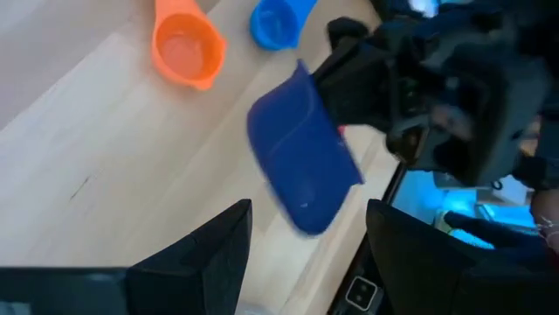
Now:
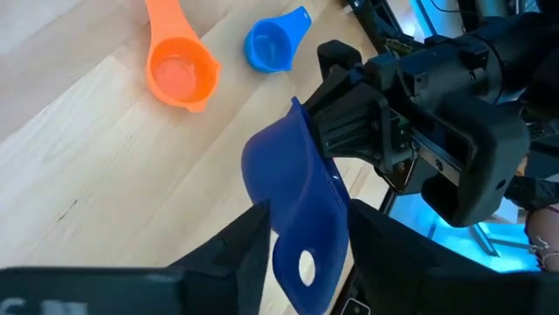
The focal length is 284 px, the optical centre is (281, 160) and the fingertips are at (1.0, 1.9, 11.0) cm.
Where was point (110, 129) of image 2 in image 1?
[119, 107]
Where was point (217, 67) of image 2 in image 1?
[223, 44]
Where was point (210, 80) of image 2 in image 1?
[216, 57]
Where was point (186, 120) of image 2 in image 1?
[194, 98]
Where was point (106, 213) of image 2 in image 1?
[117, 190]
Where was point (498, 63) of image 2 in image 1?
[515, 25]
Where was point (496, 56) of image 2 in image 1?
[512, 19]
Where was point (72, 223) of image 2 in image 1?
[83, 202]
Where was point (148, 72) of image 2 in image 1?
[154, 48]
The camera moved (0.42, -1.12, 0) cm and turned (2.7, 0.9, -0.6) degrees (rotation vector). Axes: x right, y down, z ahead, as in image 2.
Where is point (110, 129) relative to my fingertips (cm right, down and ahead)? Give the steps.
In image 1: (119, 107)
Lens distortion: small, but the point shifts too little to triangulate reliably
Depth ~ 28.9 cm
Right of the camera ~ -17.6 cm
Down from the camera ~ -3.1 cm
From the fingertips = (right, down, depth) - fingertips = (-17.6, -3.1, 28.9) - (1.0, 1.9, 11.0) = (-18.6, -5.0, 17.9) cm
If I closed now, would that point be between the fingertips? no
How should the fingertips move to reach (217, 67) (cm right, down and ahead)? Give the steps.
In image 1: (223, 44)
Lens distortion: small
Corrected for the turn = (223, 44) rotated by (-2.7, -0.9, 0.6) degrees = (221, 58)
Shift in y = 58 - 67 = -9 px, too small to triangulate
Depth ~ 31.5 cm
Right of the camera = (x - centre x) * depth / focal length = (217 - 281) * 31.5 / 284 = -7.1 cm
Down from the camera = (y - centre y) * depth / focal length = (67 - 160) * 31.5 / 284 = -10.3 cm
From the fingertips = (right, down, depth) - fingertips = (-7.1, -10.3, 31.5) - (1.0, 1.9, 11.0) = (-8.1, -12.2, 20.5) cm
If I closed now, would that point be between the fingertips? no
